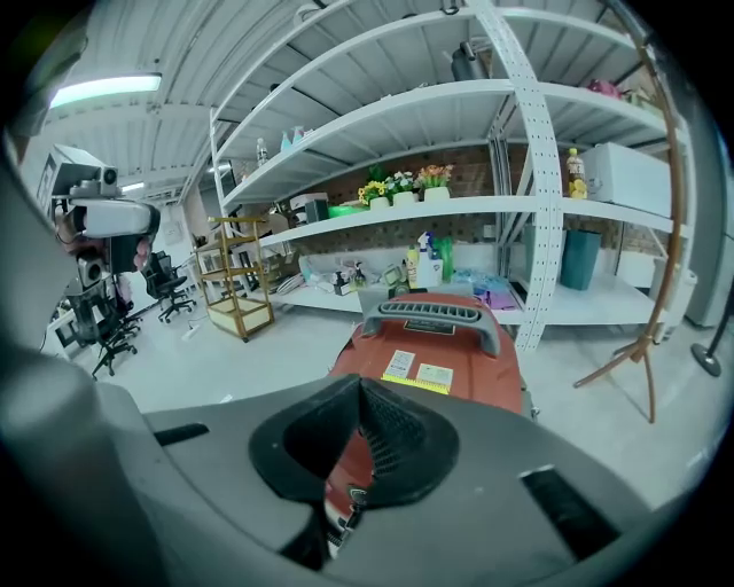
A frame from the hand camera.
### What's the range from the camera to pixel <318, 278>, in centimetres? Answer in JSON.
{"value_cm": 118.8}

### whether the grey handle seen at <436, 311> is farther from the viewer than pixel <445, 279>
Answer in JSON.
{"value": false}

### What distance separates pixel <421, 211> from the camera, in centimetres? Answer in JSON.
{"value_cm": 58.3}

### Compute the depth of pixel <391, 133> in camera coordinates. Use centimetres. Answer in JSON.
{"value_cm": 70.0}

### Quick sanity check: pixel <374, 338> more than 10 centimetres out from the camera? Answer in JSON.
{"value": true}

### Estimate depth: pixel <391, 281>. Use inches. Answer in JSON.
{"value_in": 39.0}

